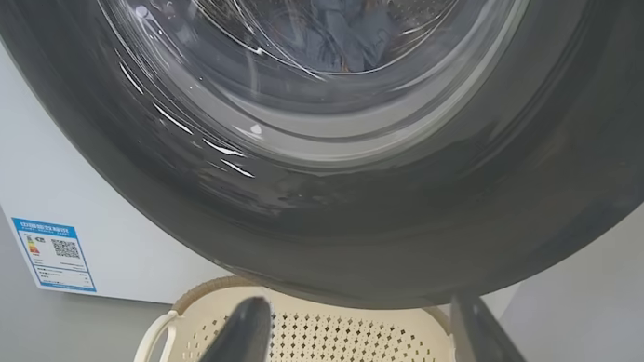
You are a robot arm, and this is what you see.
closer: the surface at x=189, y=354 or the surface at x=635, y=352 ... The surface at x=189, y=354
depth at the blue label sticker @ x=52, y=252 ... 52 cm
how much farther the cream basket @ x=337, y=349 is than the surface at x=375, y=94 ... 10 cm
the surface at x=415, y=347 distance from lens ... 47 cm
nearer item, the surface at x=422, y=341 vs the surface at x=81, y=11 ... The surface at x=81, y=11
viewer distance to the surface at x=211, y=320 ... 46 cm
